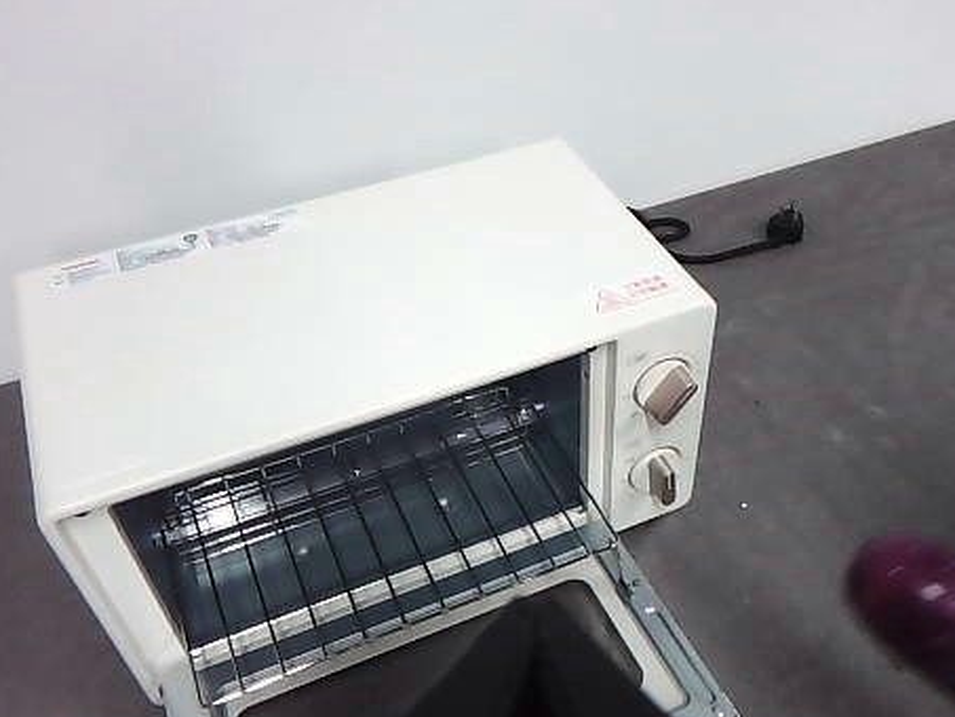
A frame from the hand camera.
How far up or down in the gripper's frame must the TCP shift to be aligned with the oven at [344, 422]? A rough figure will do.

down 88 millimeters

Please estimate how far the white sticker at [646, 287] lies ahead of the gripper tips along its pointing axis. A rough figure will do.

about 423 millimeters

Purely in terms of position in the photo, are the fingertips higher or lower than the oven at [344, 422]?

lower

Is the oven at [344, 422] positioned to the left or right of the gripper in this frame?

left

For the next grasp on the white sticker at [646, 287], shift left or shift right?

right

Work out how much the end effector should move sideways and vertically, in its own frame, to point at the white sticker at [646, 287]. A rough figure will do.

right 62 millimeters and down 38 millimeters

